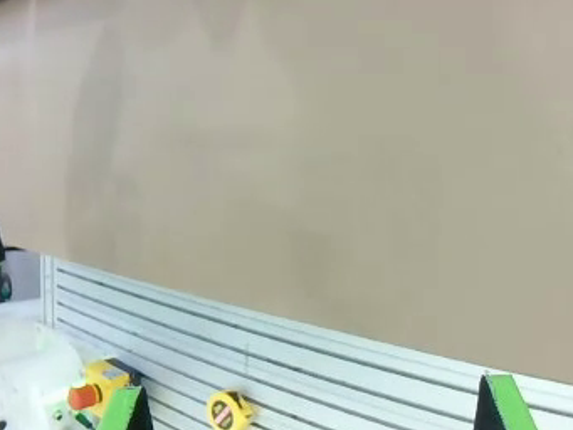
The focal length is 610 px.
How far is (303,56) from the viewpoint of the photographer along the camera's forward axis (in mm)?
489

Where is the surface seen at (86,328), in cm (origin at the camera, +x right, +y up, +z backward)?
(-33.6, -19.0, -97.6)

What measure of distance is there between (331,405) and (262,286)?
21.0 centimetres

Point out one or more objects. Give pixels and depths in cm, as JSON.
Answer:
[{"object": "slatted white panel", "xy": [321, 368], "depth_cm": 66.6}]

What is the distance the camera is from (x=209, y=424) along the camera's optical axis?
798mm

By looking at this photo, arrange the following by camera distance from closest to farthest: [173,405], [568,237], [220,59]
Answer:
[568,237], [220,59], [173,405]

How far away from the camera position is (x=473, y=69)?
398mm

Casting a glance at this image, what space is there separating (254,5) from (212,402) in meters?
0.488

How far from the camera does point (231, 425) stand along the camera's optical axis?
735mm

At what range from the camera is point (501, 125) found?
0.388m

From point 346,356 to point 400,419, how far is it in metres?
0.089

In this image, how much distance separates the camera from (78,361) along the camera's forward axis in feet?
3.164

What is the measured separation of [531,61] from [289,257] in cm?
25.2

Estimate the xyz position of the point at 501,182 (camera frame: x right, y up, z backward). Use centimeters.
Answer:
(14.3, 2.2, -39.0)

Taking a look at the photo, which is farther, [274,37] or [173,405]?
[173,405]

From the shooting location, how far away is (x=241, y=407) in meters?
0.730

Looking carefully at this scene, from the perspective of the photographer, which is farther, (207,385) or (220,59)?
(207,385)

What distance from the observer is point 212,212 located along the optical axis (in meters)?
0.566
